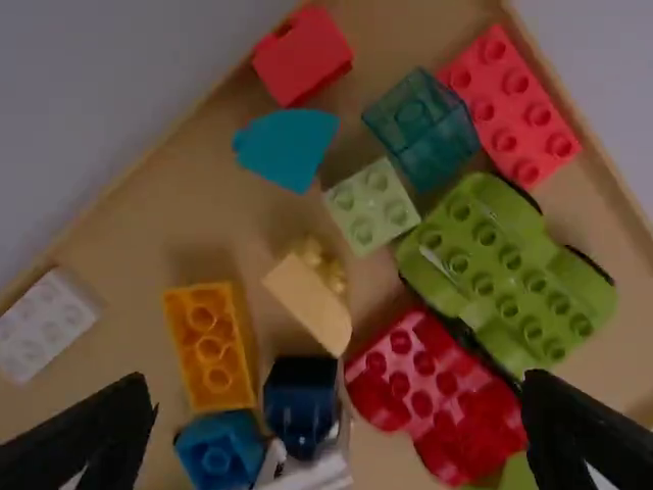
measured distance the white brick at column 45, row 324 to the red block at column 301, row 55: 0.185 m
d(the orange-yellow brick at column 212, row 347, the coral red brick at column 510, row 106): 0.170 m
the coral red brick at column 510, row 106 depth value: 0.164 m
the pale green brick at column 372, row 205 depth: 0.171 m
